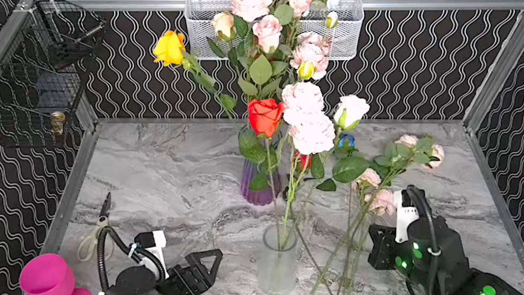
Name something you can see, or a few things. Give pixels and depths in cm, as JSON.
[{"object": "cream rose stem", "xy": [223, 23], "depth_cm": 81.0}, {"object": "clear glass jar", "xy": [278, 254], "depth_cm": 81.5}, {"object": "yellow rose stem", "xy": [169, 45], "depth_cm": 77.7}, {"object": "brass padlock", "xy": [57, 117], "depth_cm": 82.9}]
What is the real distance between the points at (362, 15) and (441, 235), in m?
0.524
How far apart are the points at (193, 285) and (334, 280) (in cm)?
37.7
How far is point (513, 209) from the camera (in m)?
1.071
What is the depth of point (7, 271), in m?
0.867
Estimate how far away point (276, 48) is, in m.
0.760
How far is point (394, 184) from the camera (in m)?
1.076
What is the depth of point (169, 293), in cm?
67.0
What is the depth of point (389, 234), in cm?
69.0
